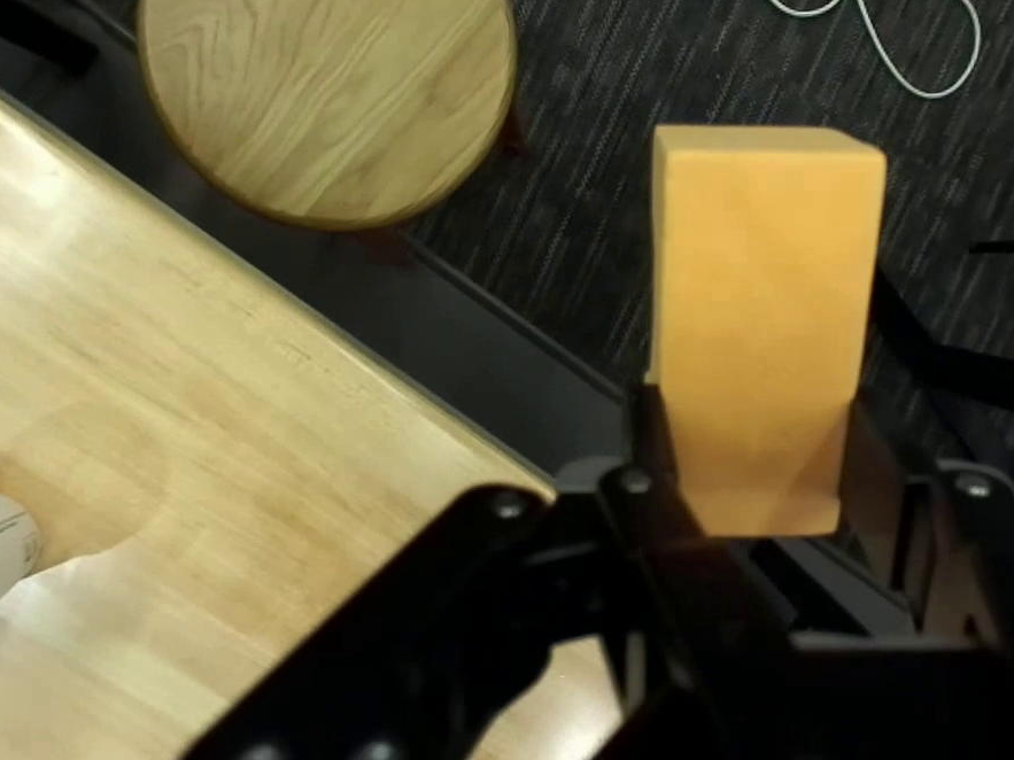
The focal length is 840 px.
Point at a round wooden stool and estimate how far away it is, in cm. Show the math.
Location: (329, 38)
Endpoints: (147, 81), (512, 81)
Apparent size = 512 − 147 = 365 px
Physical size ≈ 34.5 cm
Depth = focal length × physical size / apparent size = 840 × 34.5 / 365 = 79.4 cm
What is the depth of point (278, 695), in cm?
8.3
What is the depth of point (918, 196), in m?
1.557
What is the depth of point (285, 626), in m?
0.501
